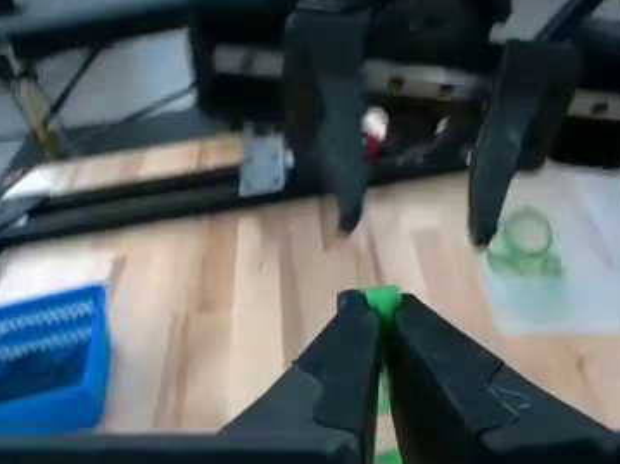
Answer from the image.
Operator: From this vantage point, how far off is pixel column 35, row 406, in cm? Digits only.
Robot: 39.5
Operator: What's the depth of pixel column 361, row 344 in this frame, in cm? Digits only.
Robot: 8.1
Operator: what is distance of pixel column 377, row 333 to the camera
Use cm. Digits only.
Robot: 8.6
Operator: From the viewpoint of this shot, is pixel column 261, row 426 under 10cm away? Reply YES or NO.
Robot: YES
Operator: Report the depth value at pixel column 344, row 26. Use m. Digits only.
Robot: 0.190
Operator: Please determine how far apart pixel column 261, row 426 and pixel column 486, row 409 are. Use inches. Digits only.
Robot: 1.0
